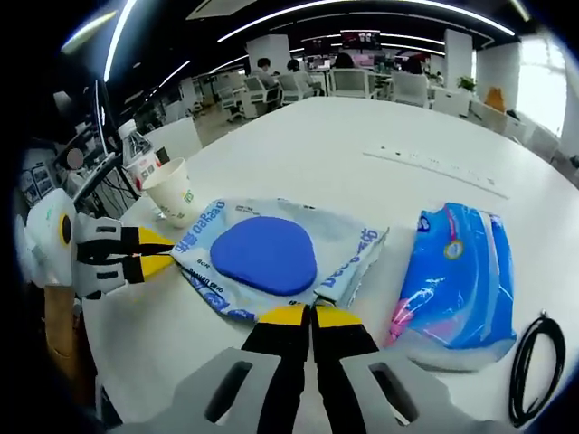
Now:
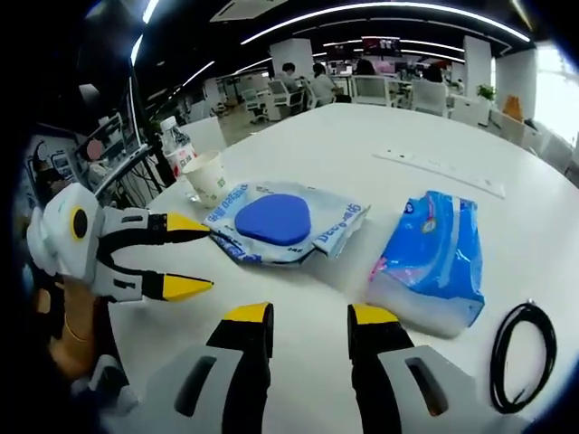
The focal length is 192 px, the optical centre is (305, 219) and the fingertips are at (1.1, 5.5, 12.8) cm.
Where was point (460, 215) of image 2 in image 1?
[495, 238]
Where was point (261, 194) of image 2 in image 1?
[244, 216]
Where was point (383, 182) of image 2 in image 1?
[382, 187]
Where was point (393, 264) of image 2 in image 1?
[421, 310]
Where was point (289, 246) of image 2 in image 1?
[289, 297]
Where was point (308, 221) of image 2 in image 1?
[312, 261]
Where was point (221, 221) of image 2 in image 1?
[192, 251]
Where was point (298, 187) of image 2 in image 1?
[292, 207]
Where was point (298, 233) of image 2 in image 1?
[303, 280]
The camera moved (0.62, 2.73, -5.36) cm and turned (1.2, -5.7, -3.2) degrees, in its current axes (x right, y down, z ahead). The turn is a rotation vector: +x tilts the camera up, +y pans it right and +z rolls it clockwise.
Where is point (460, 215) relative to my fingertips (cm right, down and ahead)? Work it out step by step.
Same point in image 1: (495, 238)
Lens distortion: too large to triangulate
Depth by eye ≈ 13.4 cm
Right of the camera ≈ 14.3 cm
Down from the camera ≈ -0.4 cm
Offset = (right, down, depth) - fingertips = (14.3, -0.4, 13.4) - (1.1, 5.5, 12.8) = (13.2, -5.9, 0.6) cm
Between the fingers? no
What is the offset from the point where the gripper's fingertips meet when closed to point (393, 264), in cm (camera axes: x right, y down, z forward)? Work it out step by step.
Same point in image 1: (421, 310)
Lens distortion: too large to triangulate
Depth by eye ≈ 14.0 cm
Right of the camera ≈ 7.1 cm
Down from the camera ≈ 3.6 cm
Offset = (right, down, depth) - fingertips = (7.1, 3.6, 14.0) - (1.1, 5.5, 12.8) = (6.0, -1.9, 1.2) cm
Between the fingers? no
